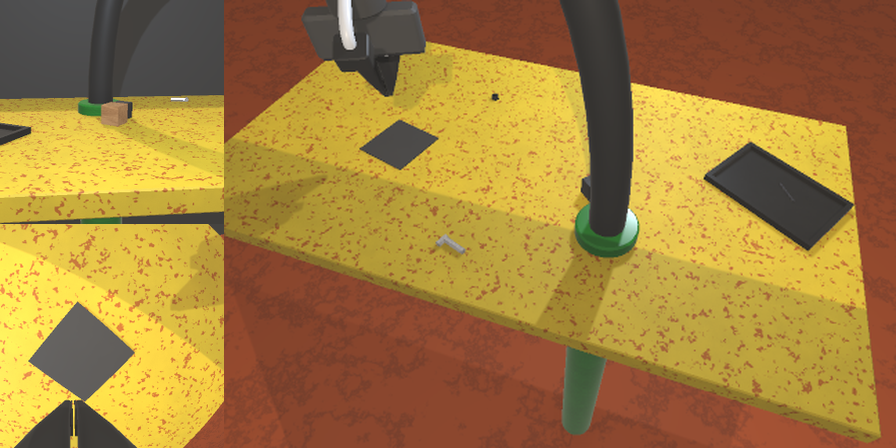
Distance of the tile near column 81, row 353 from the lens? (Unit: centimeters) ~21.2 cm
Distance of the surface at column 213, row 394 from the lens? (Unit: centimeters) ~28.1 cm
Distance of the surface at column 10, row 330 from the lens? (Unit: centimeters) ~19.0 cm
Distance of the surface at column 7, row 352 from the lens? (Unit: centimeters) ~19.6 cm
Distance of the surface at column 3, row 393 from the lens? (Unit: centimeters) ~20.9 cm
Distance of the surface at column 168, row 326 from the lens? (Unit: centimeters) ~22.7 cm
Tell me how far into the scene the surface at column 158, row 293 sits, measured from the camera. (Unit: centimeters) ~21.2 cm
depth from camera for the surface at column 168, row 398
(Unit: centimeters) ~26.1 cm
